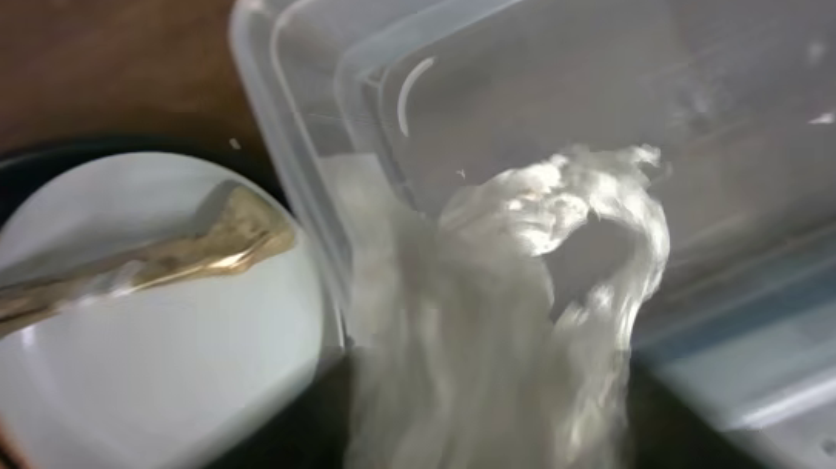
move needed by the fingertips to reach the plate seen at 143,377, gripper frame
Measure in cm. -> left: 18.4, down: 12.9 and forward: 12.6
